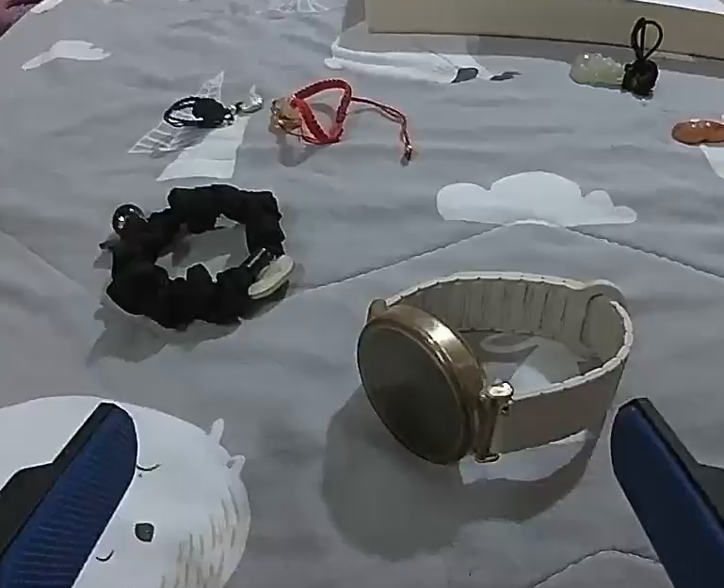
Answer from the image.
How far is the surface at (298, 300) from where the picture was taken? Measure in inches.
About 7.7 inches

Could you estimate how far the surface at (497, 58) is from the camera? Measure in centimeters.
About 30.9 centimeters

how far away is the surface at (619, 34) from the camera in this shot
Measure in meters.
About 0.319 meters

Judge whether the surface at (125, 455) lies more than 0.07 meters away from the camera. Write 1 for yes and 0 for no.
1

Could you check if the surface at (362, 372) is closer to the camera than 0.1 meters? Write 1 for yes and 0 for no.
0

